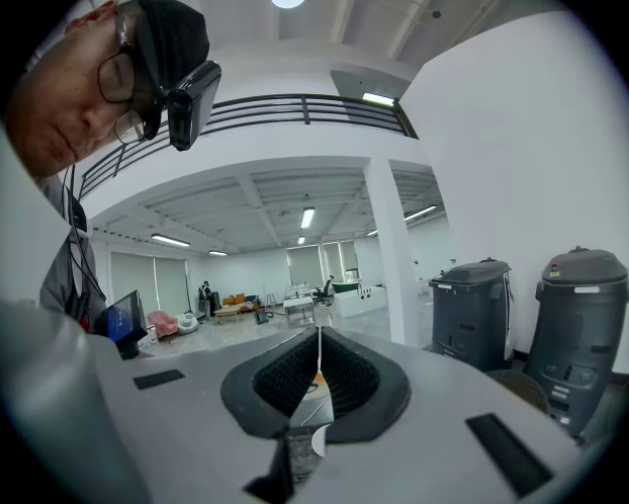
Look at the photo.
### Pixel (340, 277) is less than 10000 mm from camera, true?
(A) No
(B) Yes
(B)

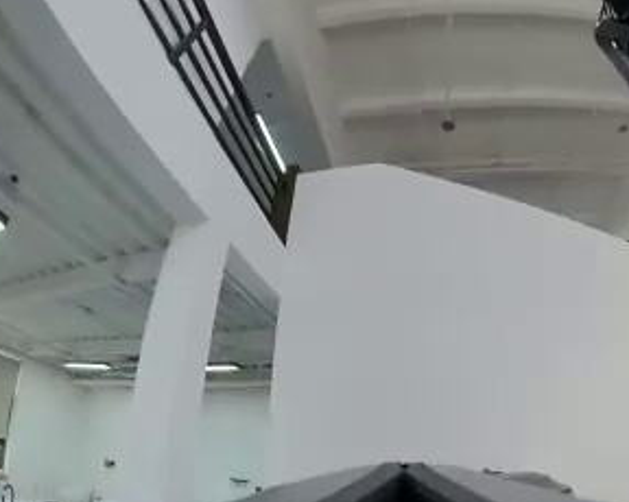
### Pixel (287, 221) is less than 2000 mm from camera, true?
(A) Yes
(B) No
(B)

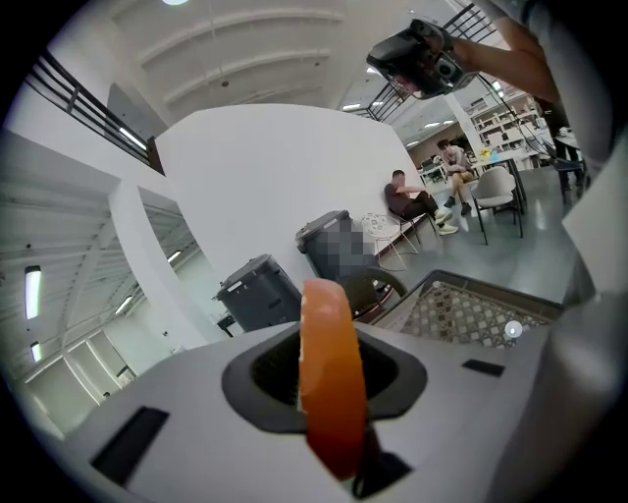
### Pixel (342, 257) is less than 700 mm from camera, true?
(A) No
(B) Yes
(A)

